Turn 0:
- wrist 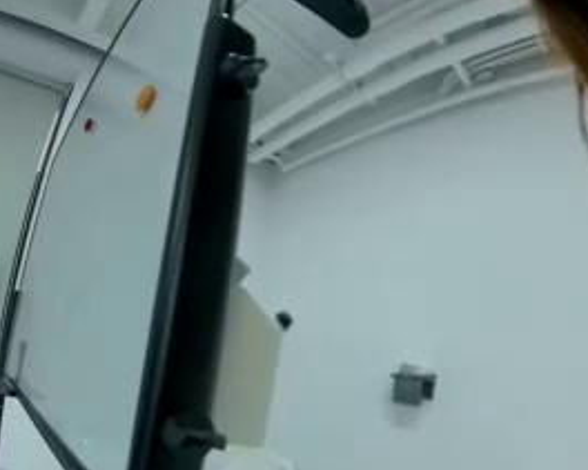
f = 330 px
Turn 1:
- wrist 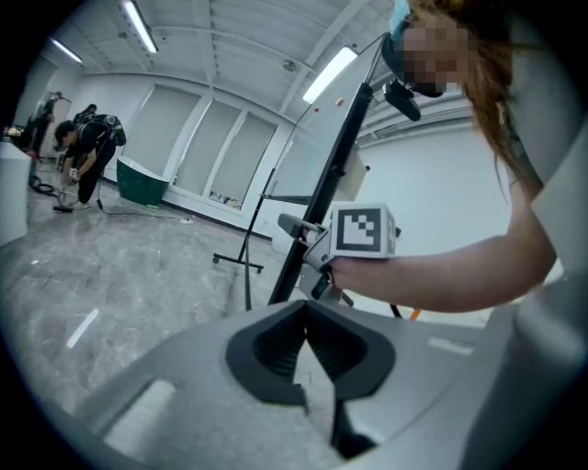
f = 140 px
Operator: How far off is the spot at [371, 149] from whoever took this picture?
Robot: That's 2.04 m.
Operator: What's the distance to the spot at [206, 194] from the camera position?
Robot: About 2.37 m from the camera.
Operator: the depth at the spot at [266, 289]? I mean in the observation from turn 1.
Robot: It's roughly 1.23 m from the lens.
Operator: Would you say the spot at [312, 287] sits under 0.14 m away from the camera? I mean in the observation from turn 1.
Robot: No.
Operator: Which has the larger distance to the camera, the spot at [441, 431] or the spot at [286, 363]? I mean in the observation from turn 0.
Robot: The spot at [286, 363] is the farther one.
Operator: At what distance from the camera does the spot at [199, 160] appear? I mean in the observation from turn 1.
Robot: Around 2.23 m.
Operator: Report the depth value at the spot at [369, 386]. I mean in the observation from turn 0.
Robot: Close to 1.56 m.
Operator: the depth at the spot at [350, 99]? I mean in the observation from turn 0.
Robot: Estimated at 1.97 m.
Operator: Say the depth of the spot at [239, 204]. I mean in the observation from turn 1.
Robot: It's about 2.68 m away.
